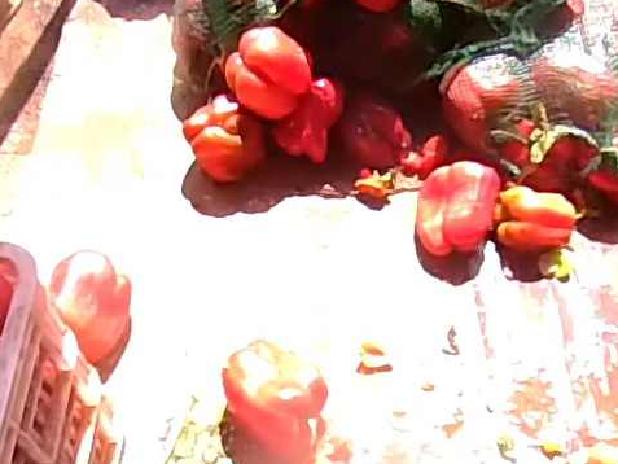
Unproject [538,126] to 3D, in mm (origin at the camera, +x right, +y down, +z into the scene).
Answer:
(298, -138, 957)

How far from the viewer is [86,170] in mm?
1033

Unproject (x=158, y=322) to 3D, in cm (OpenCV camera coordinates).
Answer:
(-18.2, 10.9, 87.0)

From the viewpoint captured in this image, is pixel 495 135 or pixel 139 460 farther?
pixel 495 135

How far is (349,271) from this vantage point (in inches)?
36.31

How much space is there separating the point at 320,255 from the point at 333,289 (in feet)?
0.18

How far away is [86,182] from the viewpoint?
3.349ft

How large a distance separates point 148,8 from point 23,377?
93.6 cm

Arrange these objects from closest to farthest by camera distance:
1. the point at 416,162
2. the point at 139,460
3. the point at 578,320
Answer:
the point at 139,460 → the point at 578,320 → the point at 416,162

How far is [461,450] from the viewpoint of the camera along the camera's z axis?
778 mm

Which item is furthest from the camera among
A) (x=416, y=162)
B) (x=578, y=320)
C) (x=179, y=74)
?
(x=179, y=74)

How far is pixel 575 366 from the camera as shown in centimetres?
84.5

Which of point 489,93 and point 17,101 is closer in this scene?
point 489,93

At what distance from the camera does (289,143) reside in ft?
3.23

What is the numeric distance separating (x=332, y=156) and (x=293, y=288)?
0.21 metres

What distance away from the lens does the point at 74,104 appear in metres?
1.12

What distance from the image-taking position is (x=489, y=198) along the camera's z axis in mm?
905

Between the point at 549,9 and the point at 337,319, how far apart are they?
50.1 cm

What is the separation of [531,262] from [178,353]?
1.493 feet

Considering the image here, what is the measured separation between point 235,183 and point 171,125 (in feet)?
0.51

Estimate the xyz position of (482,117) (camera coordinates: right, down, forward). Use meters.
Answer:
(0.224, -0.148, 0.948)

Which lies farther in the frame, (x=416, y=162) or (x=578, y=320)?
(x=416, y=162)

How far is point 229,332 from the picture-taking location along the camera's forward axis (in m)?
0.86
